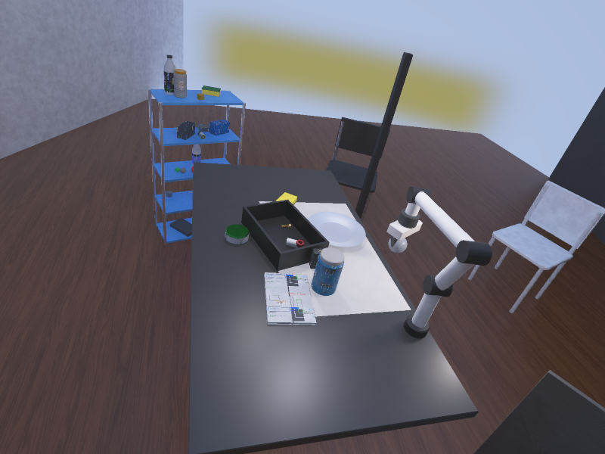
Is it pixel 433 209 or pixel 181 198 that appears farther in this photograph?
pixel 181 198

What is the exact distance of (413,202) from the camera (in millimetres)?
1222

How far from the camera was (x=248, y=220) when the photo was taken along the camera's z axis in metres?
1.38

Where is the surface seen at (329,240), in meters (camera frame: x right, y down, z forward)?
(0.105, 0.052, 1.447)

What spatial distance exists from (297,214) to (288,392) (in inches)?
27.97

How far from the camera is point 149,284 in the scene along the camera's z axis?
2343 millimetres

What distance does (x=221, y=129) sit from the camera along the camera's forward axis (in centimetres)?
253.0

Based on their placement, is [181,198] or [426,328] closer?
[426,328]

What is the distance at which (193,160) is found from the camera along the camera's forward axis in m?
2.57

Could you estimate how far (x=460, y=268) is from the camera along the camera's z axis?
0.92 m

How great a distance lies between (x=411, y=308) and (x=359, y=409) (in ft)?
1.41

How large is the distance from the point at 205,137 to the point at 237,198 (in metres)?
1.02

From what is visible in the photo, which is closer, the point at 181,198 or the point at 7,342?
the point at 7,342

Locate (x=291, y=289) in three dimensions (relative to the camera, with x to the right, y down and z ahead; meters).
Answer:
(-0.035, 0.199, 1.177)

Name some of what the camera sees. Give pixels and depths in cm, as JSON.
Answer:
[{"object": "book", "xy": [288, 300], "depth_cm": 113.6}, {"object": "plate", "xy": [338, 228], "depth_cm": 152.6}, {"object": "jar", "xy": [327, 272], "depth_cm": 112.9}, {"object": "ball", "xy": [398, 246], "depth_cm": 132.4}]

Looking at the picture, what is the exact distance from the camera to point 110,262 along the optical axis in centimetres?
243.9

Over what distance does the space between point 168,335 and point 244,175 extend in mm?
1017

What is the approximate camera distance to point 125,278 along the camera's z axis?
2.35 metres
